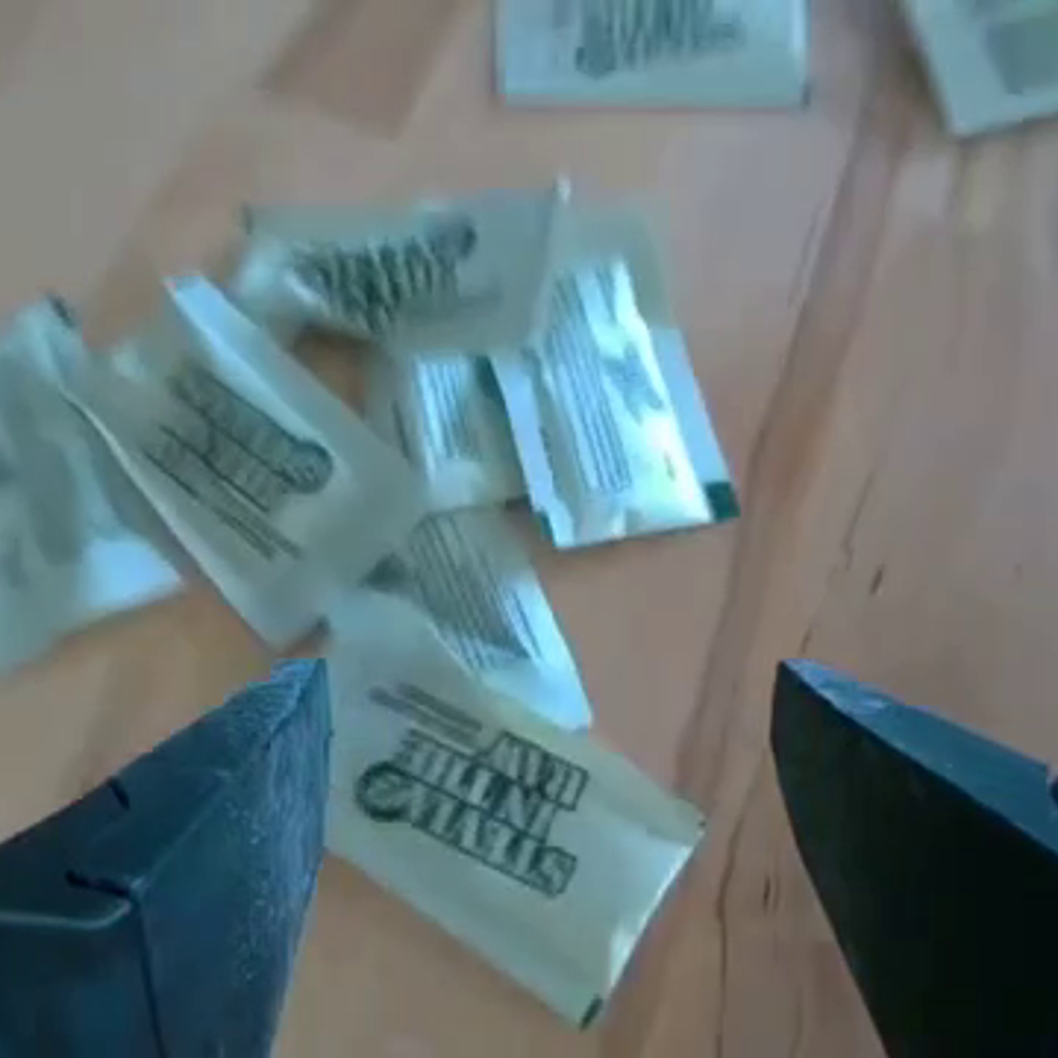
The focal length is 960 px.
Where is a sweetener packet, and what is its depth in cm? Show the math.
Pixel: (286, 495)
Endpoints: (171, 524), (317, 383)
Size in pixels = √((317 - 171)² + (524 - 383)²) = 203 px
Real size ≈ 3.4 cm
Depth = focal length · real size / size in pixels = 960 · 3.4 / 203 = 16.1 cm
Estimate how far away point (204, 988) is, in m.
0.070
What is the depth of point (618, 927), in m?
0.140
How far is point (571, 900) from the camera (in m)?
0.141
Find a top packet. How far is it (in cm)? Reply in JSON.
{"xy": [1024, 57], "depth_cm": 18.8}
